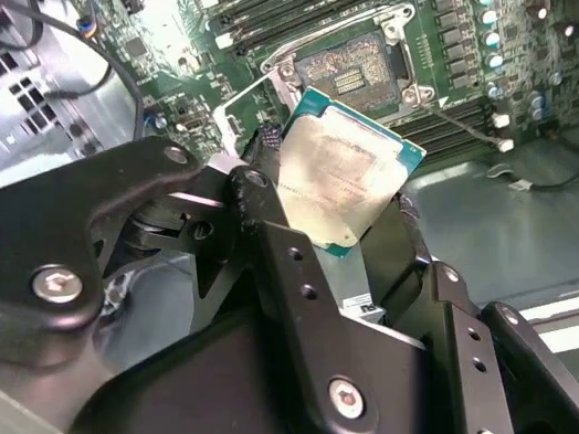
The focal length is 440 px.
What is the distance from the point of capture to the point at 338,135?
0.136 metres

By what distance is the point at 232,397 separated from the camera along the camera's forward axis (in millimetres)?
62

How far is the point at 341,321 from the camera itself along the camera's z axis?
7.6 cm

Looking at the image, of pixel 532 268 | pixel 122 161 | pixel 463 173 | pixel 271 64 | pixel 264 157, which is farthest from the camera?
pixel 463 173

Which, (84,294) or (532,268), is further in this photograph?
(532,268)

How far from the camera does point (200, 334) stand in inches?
2.79

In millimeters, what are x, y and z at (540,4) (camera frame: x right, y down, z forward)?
(153, -129, 257)

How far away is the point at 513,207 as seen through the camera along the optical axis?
0.909 feet

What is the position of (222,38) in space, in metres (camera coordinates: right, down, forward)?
(-0.040, -0.107, 0.261)

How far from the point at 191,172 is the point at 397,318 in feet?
0.216

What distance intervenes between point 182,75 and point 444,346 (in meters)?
0.261

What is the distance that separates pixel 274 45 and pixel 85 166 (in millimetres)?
221

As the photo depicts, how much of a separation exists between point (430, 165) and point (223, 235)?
249 mm

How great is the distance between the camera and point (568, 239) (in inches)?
9.39

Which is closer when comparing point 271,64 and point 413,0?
point 413,0

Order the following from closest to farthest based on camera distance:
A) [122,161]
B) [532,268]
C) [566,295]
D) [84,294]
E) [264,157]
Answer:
[84,294], [122,161], [264,157], [566,295], [532,268]

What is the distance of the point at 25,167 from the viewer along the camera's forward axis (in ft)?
0.807

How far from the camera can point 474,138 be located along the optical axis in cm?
30.9

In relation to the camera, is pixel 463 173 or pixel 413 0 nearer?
pixel 413 0

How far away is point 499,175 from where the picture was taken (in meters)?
0.306

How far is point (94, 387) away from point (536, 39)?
31.0 centimetres

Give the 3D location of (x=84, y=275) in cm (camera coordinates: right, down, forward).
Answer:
(-3.0, 0.9, 6.4)
